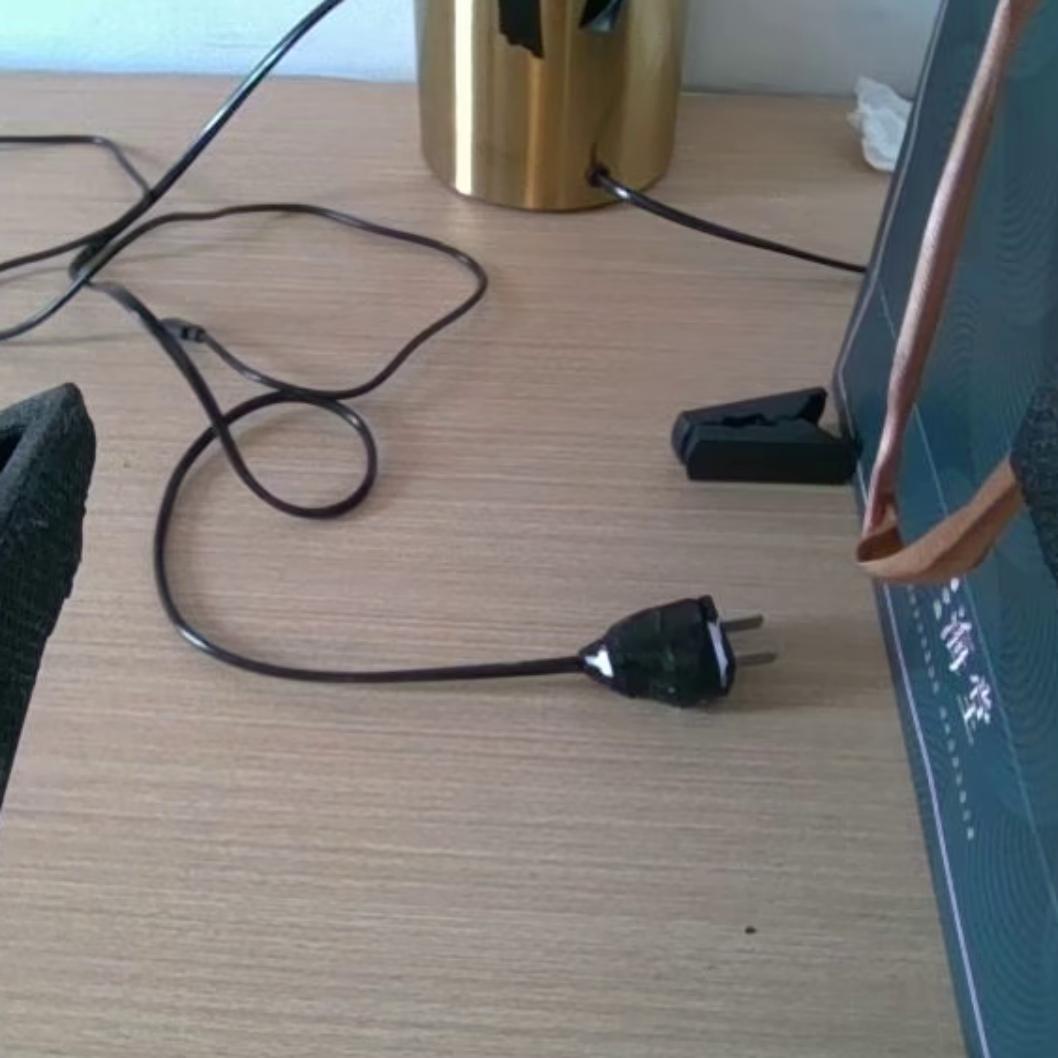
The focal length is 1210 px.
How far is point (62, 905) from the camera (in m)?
0.327
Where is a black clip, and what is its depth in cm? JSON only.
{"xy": [751, 441], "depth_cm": 42.8}
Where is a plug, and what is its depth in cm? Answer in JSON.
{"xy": [659, 657], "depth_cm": 36.5}
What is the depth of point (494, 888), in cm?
33.2
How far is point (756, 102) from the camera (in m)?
0.613
